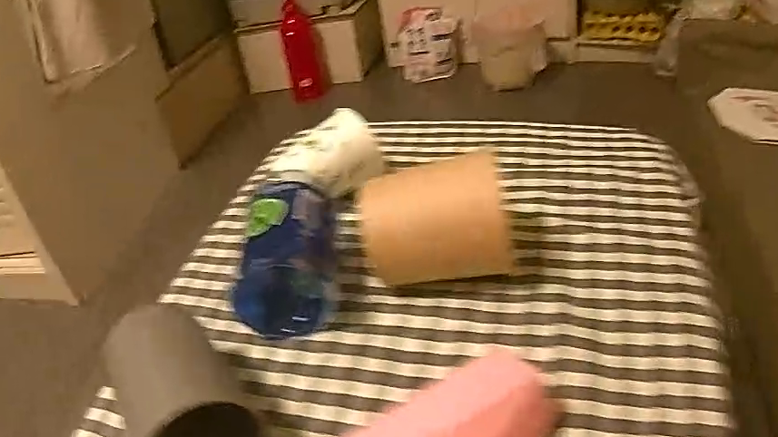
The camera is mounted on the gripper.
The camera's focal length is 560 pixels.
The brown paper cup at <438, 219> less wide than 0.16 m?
yes
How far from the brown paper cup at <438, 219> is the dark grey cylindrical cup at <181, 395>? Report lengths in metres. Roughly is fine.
0.18 m
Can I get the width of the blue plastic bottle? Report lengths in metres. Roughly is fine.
0.06 m
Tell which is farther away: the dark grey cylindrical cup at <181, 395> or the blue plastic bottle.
the blue plastic bottle
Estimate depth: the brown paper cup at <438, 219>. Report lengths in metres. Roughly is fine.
0.33 m
